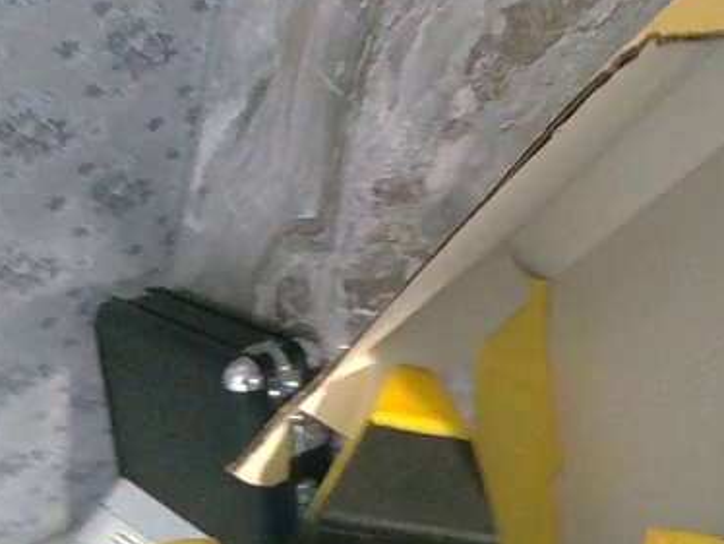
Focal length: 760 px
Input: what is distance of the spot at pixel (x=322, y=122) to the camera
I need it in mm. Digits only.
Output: 431
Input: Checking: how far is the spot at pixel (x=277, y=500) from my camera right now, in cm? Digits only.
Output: 46.1
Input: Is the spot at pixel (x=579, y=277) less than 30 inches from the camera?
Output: Yes.
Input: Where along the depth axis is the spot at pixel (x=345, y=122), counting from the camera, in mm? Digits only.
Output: 417
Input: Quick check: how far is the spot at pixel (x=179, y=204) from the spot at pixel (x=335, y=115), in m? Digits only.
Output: 0.201
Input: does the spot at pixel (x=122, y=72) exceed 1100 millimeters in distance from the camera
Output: No.
